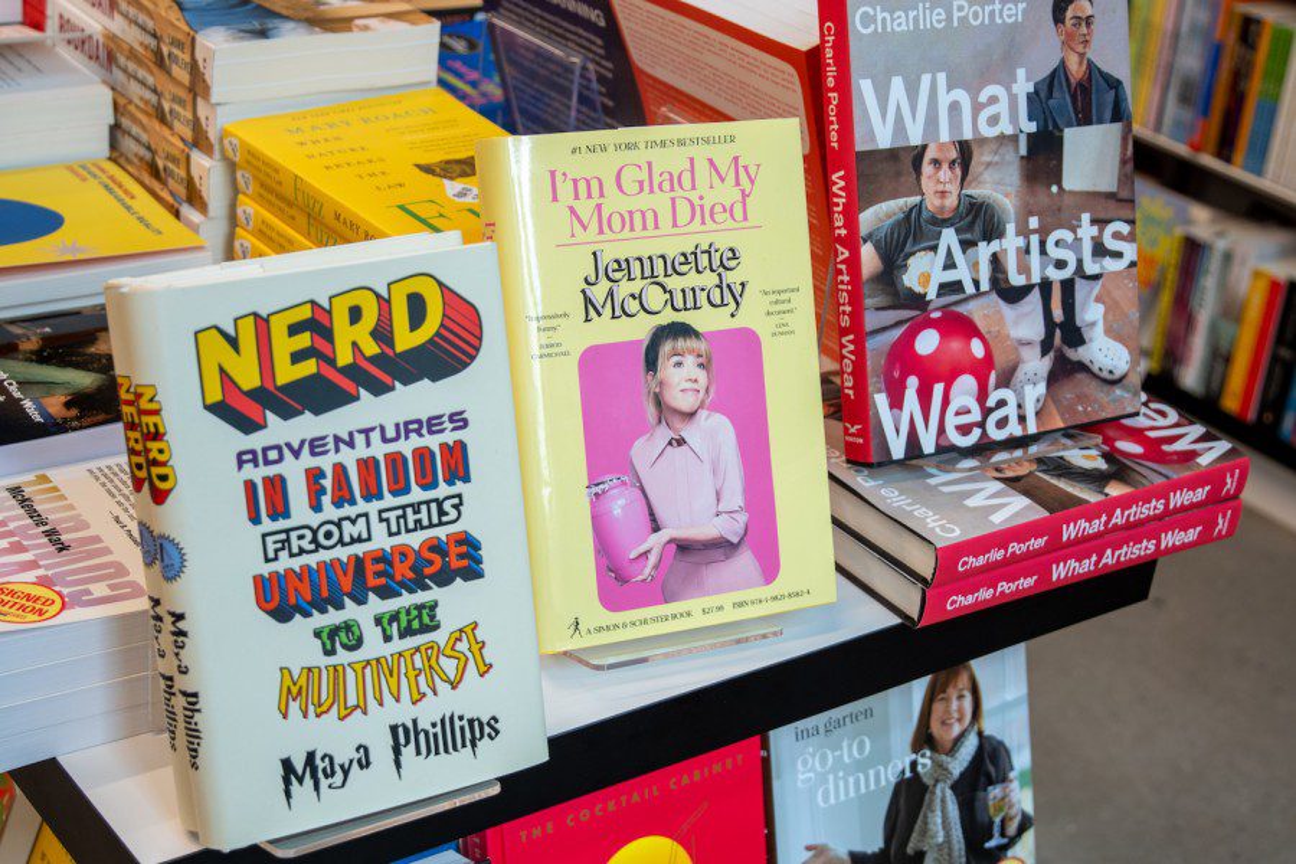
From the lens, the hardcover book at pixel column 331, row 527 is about 81.7 cm away.
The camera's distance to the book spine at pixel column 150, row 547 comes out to 80.5 cm.
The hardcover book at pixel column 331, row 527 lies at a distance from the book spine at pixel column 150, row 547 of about 6.8 cm.
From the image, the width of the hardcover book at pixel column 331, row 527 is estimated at 14.5 cm.
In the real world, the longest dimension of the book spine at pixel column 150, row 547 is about 19.8 cm.
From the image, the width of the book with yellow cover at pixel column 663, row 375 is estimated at 12.7 cm.
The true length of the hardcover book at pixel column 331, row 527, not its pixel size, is 21.2 cm.
